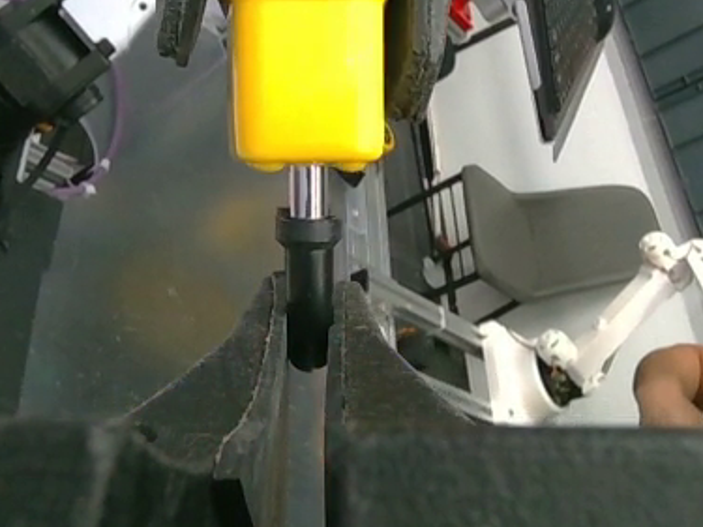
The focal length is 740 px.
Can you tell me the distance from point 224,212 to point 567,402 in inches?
21.98

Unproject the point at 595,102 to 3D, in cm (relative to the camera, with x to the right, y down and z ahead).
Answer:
(85.3, -56.5, 253.3)

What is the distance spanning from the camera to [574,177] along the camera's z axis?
98.73 inches

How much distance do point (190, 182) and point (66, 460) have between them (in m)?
0.73

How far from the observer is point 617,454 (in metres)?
0.04

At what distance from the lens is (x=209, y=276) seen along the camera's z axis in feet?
2.37

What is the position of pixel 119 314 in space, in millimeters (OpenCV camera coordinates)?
(-196, 42, 624)

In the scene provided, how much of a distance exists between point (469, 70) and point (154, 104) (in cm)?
245.3

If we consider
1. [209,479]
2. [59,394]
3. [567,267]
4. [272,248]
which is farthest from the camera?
[567,267]

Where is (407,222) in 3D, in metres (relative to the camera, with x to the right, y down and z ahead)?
(0.206, -0.155, 2.702)

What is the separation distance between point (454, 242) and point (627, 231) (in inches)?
27.57

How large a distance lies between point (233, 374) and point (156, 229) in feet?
2.03

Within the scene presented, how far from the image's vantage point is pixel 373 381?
0.09 metres

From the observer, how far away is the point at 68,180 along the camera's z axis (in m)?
0.62

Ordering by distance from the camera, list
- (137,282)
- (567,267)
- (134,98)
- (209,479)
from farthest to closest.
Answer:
(567,267)
(134,98)
(137,282)
(209,479)

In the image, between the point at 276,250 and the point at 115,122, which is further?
the point at 276,250

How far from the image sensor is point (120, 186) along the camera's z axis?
67.0 cm

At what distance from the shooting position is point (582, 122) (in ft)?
8.35

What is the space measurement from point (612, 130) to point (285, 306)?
2537 millimetres

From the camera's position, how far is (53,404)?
0.55 m

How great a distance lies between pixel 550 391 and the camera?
1024mm

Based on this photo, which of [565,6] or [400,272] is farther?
[400,272]

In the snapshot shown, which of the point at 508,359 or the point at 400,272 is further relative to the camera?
the point at 400,272
